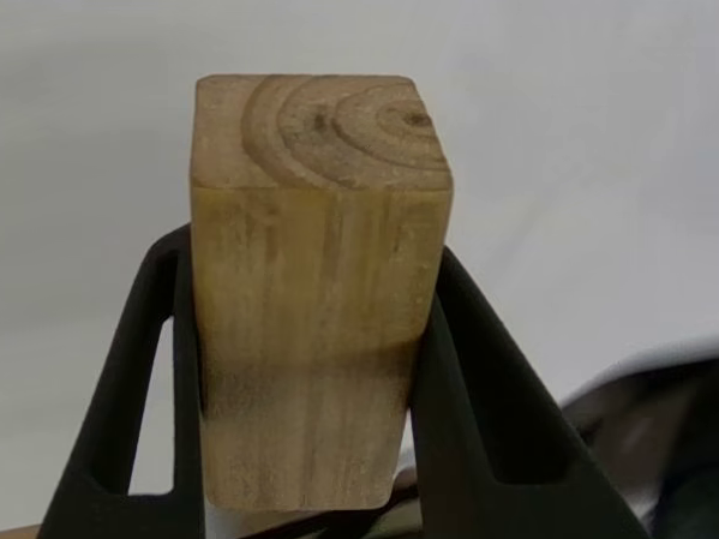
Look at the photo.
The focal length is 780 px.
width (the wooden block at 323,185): 2.9 cm
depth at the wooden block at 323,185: 8.5 cm
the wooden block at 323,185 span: 6.3 cm
